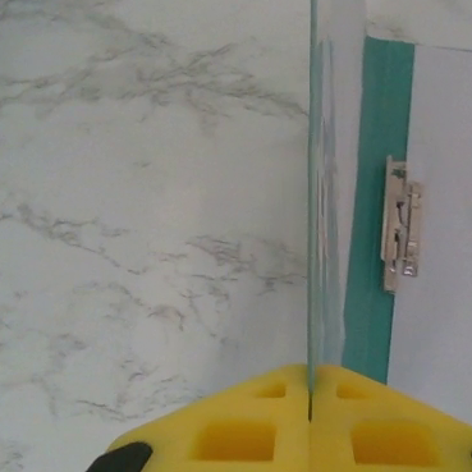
> Looking at the metal clip @ <402, 224>, how wide is it? A rough figure will do. Spell it out.
three centimetres
> Determine the length of the metal clip @ <402, 224>. A rough figure will do. Spell it out.
nine centimetres
> What depth would a depth sensor at the camera report for the teal spine strip @ <380, 124>? A rough figure will do. Spell it out.
thirty-seven centimetres
> What's the length of the vector from the teal spine strip @ <380, 124> to the metal clip @ <402, 224>? A rough figure will do. Spell it out.
eight centimetres
> What's the z-distance of the metal clip @ <402, 224> from the camera? A rough figure will do. Spell it out.
thirty-five centimetres
